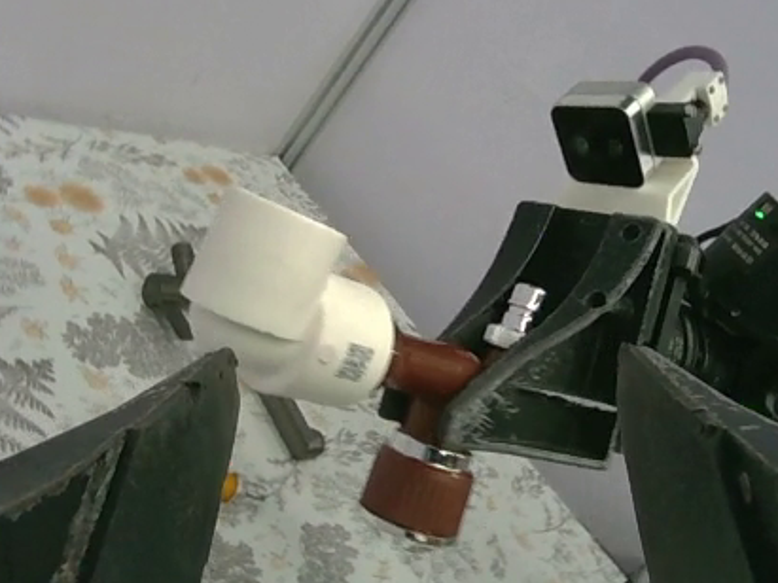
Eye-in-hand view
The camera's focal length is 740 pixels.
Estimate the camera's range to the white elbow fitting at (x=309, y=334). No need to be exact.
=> around 19 cm
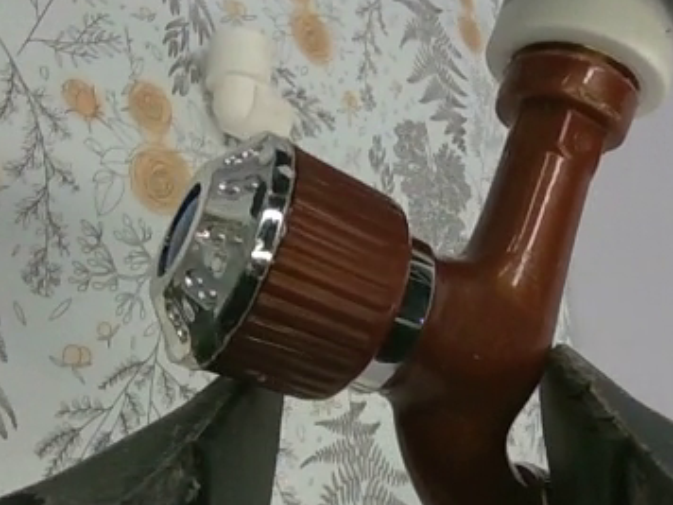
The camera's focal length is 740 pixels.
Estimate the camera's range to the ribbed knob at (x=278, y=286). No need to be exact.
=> around 10 cm
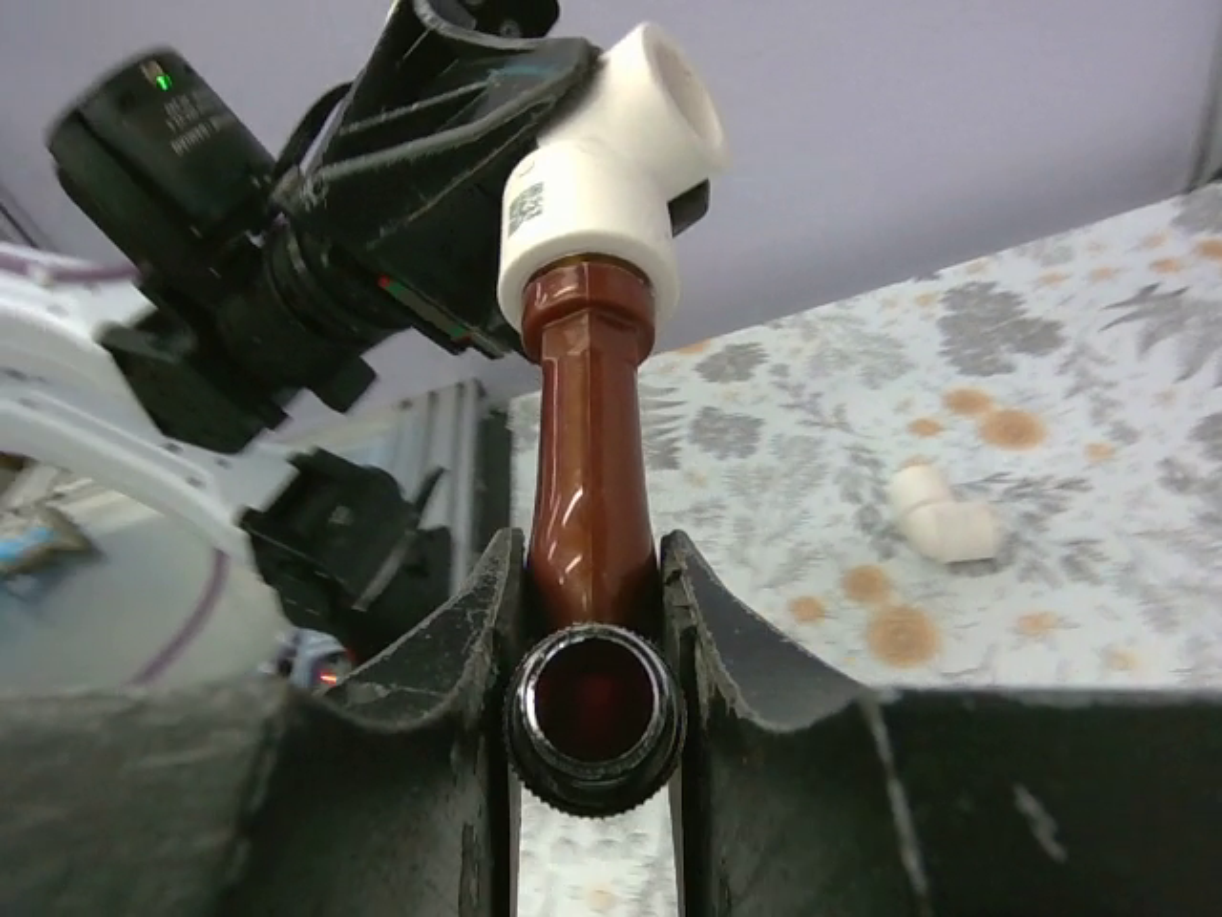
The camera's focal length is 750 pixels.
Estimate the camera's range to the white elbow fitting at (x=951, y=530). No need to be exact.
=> around 42 cm
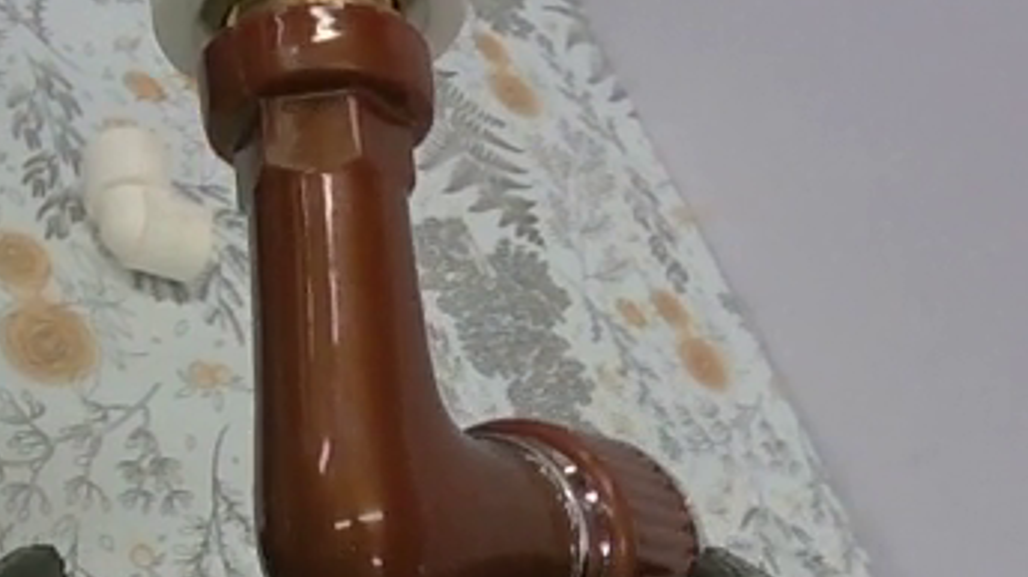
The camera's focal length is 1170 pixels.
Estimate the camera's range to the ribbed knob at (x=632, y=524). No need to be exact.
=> around 14 cm
